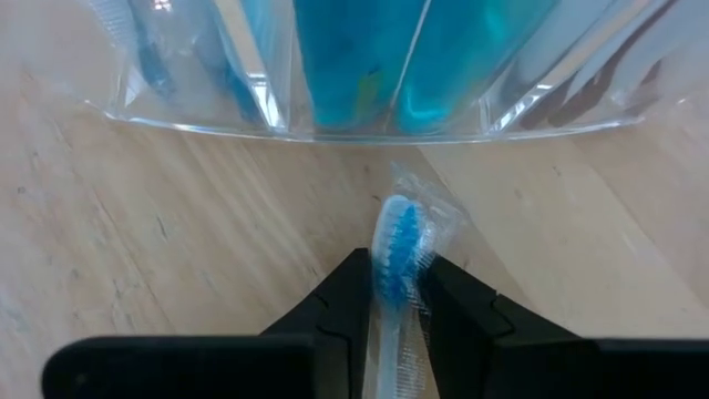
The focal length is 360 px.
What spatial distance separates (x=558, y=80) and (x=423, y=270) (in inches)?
2.90

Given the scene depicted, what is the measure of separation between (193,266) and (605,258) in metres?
0.12

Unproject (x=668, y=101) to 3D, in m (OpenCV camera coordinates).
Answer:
(0.102, -0.032, 0.116)

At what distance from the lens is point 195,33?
103 mm

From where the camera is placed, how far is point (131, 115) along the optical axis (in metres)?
0.11

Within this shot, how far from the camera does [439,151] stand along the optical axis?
0.359 ft

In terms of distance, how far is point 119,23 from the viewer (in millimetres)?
110

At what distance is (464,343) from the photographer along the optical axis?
68mm

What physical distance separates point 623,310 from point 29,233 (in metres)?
0.17

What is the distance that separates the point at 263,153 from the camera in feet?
0.35

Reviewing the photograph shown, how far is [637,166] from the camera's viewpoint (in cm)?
11.1

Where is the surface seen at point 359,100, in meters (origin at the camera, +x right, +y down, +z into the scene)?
(0.001, -0.028, 0.100)

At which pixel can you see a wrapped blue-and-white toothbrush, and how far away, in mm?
(398,249), 96 mm

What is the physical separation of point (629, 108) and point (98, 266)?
169mm

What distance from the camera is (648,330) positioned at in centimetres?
10.2

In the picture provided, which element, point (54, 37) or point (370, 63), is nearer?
point (370, 63)

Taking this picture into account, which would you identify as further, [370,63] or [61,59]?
[61,59]
